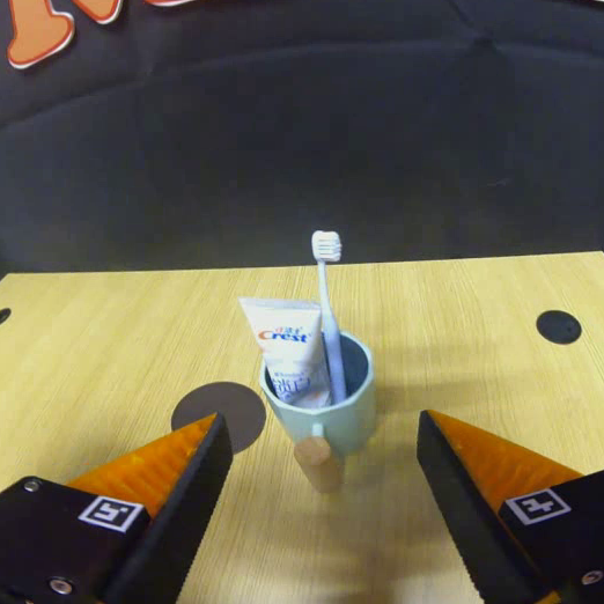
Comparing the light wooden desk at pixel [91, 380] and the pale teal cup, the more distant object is the light wooden desk.
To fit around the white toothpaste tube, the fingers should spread 0.04 metres.
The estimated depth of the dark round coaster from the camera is 0.34 metres.
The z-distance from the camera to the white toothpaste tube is 0.20 metres.
